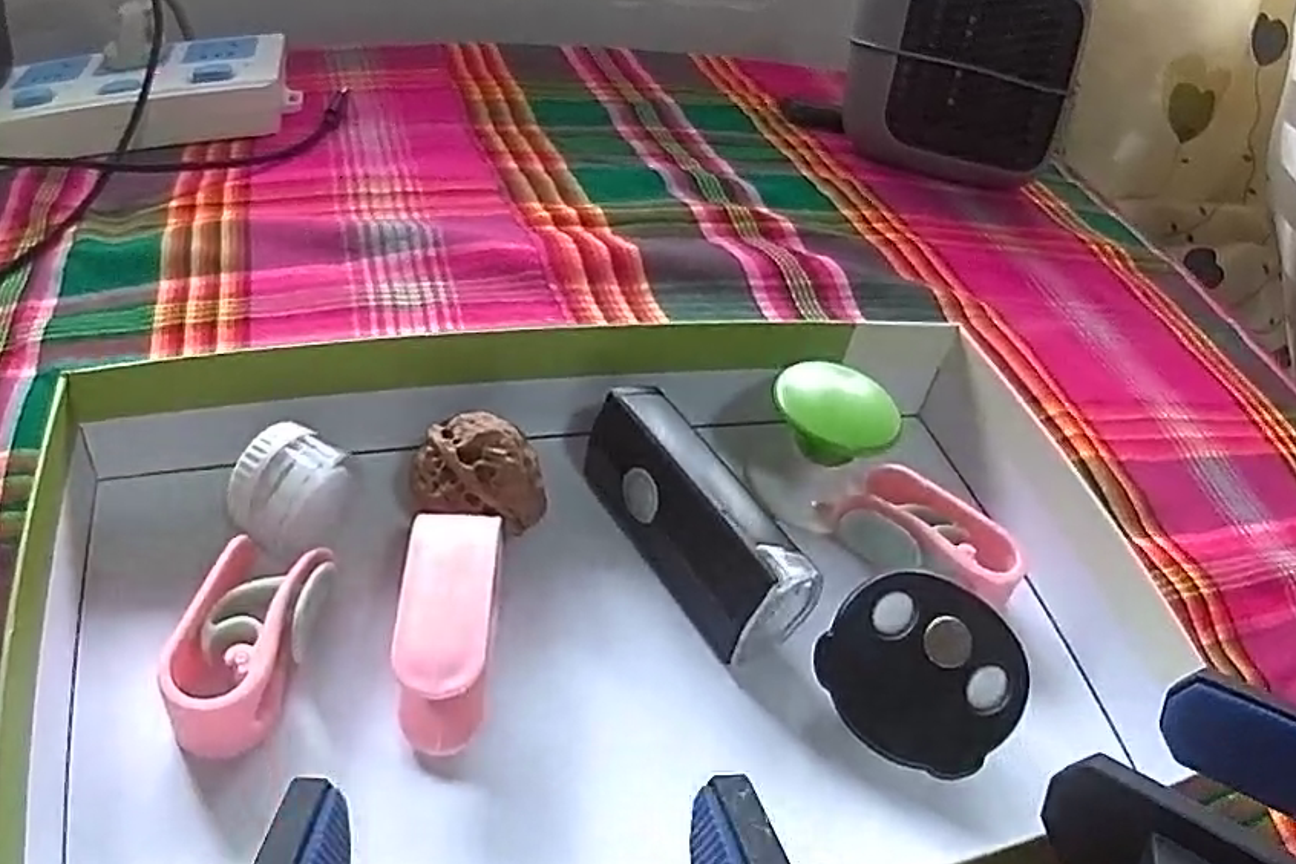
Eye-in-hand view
Query: If this shot were displayed unmirrored, unlike a selfie preview, is the power strip on the right or left of the green knob?
Result: left
Query: With the camera looking straight north, which compass direction, west or east, leads from the power strip toward the brown walnut?
Result: east
Query: Suppose a calibration error shifted a marker from the white cap at (290,472) to the green knob. In which direction is the shift, right or left?
Result: right
Query: Compared with the grey heater, is the green knob the object that calls for a narrower grip from the robot hand?
Result: yes
Query: Tracing a straight line with your finger from the black disc toward the white cap at (290,472), do you move right or left?
Result: left
Query: Would sliding the brown walnut a little rightward in the image bring it nearer to the grey heater?
Result: yes
